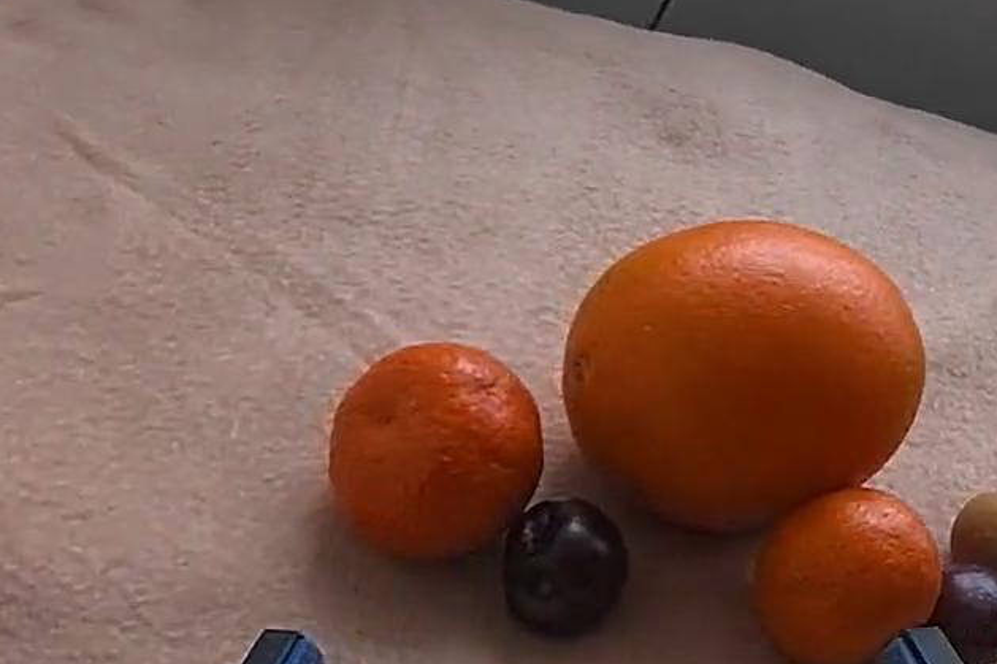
Do you know how wide the big orange at (741, 376) is? Approx. 72 mm.
